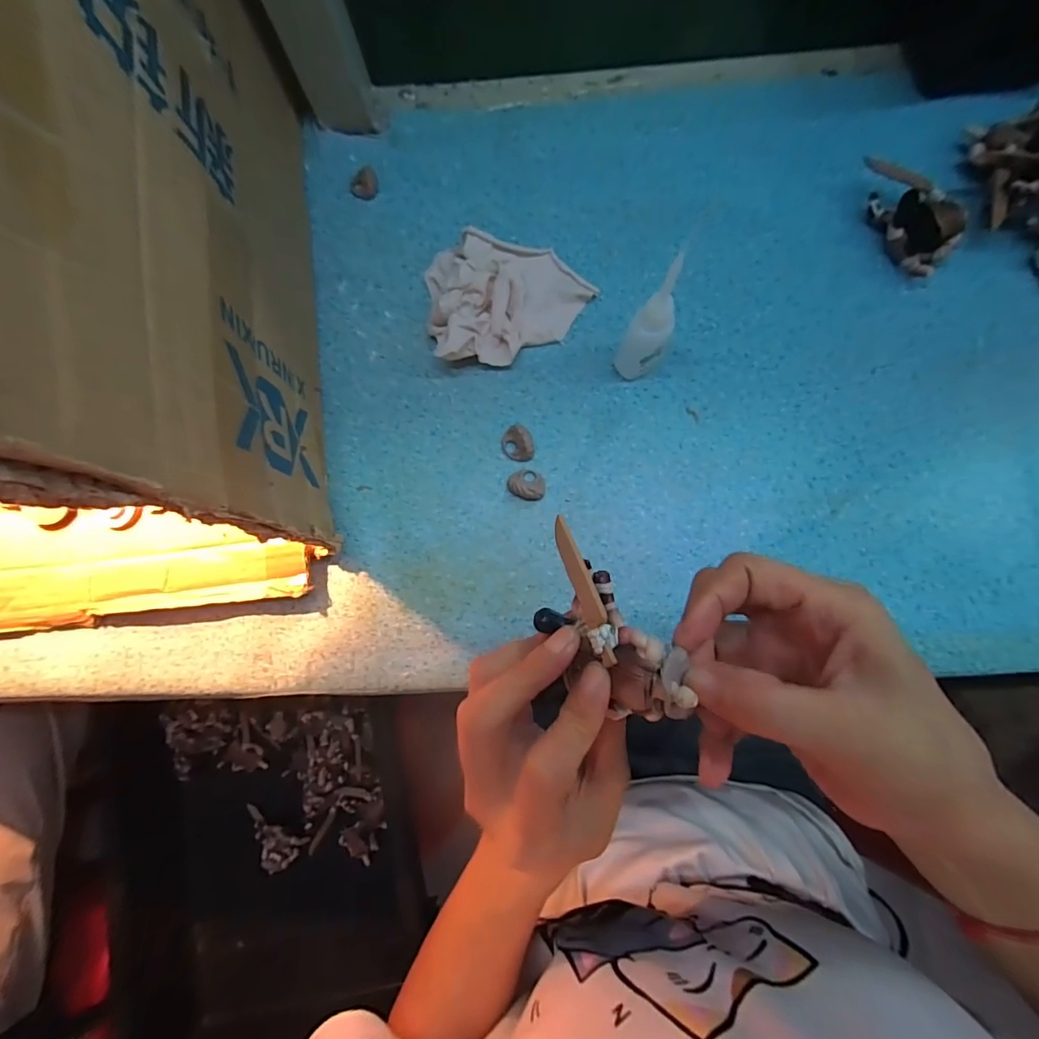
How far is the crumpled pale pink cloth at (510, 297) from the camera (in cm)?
31.5
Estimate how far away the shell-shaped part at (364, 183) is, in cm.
34.8
